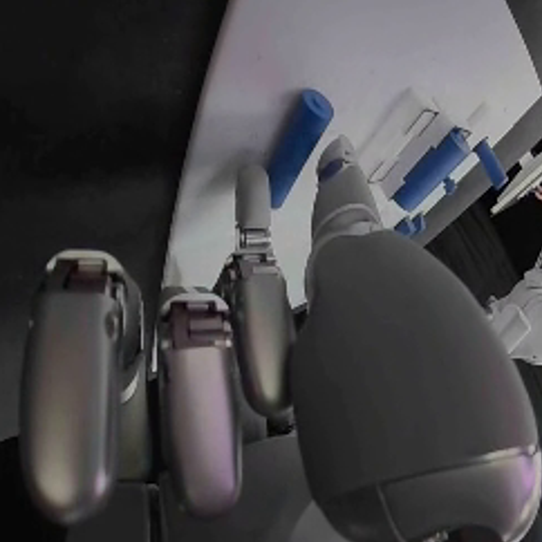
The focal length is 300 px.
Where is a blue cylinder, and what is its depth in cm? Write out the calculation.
Position in the image: (453, 151)
Edge pixels: (398, 203), (465, 137)
Size in the image = sqrt((465 - 398)**2 + (203 - 137)**2) = 94 px
Actual size ~ 5.9 cm
Distance = focal length * actual size / size in the image = 300 * 5.9 / 94 = 18.8 cm
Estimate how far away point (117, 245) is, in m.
0.124
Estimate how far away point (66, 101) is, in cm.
6.6
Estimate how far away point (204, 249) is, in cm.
16.4
